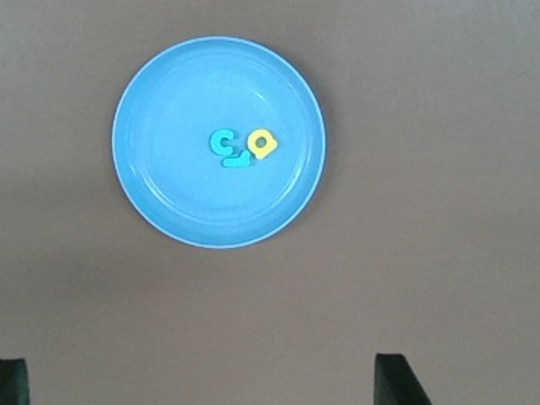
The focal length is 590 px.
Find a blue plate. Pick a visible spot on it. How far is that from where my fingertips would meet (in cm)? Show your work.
Where the fingertips would meet: at (205, 370), depth ≈ 16.4 cm
Blue plate: at (204, 112), depth ≈ 55.4 cm
Ahead = object depth - fingertip depth = 55.4 - 16.4 = 39.0 cm
Right of the fingertips ≈ -2.5 cm
Down from the fingertips ≈ -9.6 cm
Straight-line distance = √(ahead² + right² + down²) = √(39.0² + (-2.5)² + (-9.6)²) = 40.2 cm
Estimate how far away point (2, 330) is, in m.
0.598
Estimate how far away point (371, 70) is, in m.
0.548
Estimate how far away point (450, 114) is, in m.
0.551
